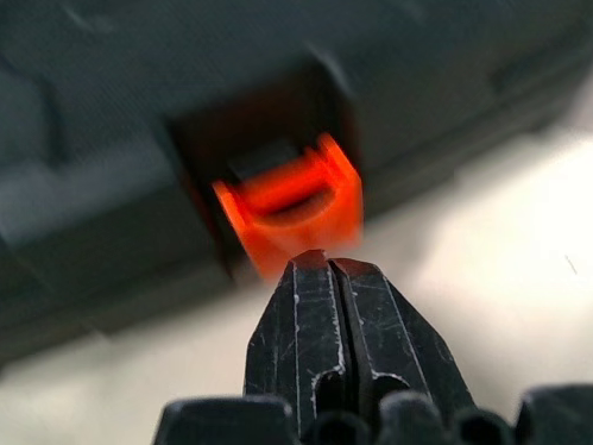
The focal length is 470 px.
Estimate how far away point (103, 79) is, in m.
0.108
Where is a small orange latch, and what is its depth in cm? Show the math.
Position in the image: (303, 206)
Endpoints: (237, 234), (359, 180)
Apparent size = √((359 − 237)² + (234 − 180)²) = 133 px
Physical size ≈ 3.0 cm
Distance = focal length × physical size / apparent size = 470 × 3.0 / 133 = 10.6 cm
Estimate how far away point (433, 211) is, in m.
0.137
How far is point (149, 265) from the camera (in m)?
0.109
